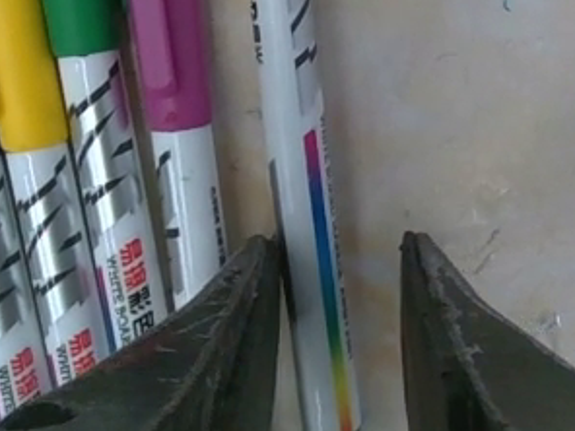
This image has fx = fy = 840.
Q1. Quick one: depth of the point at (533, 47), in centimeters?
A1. 14.3cm

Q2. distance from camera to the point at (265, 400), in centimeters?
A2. 12.2cm

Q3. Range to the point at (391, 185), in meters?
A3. 0.150m

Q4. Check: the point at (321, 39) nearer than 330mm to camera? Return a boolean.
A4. true

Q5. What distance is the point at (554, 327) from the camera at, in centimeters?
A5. 15.6cm

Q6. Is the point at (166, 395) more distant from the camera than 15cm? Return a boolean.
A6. false

